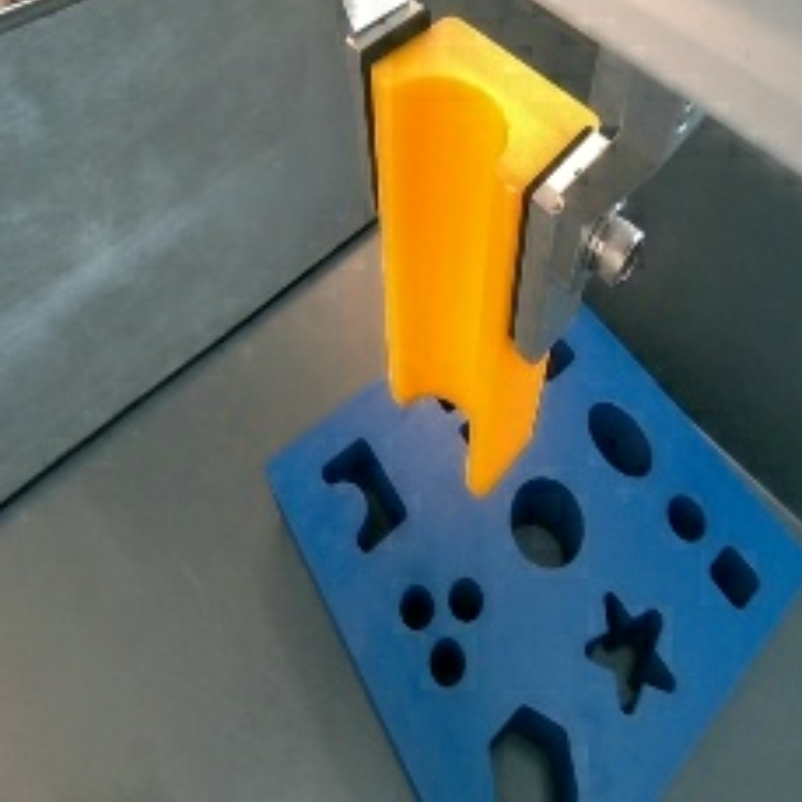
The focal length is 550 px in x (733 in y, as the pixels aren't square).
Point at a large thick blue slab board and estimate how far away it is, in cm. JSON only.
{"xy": [604, 600], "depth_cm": 29.8}
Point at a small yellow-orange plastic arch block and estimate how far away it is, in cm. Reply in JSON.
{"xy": [464, 127], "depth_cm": 13.3}
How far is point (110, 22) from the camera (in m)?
0.40
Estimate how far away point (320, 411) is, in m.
0.40
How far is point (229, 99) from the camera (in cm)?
43.6
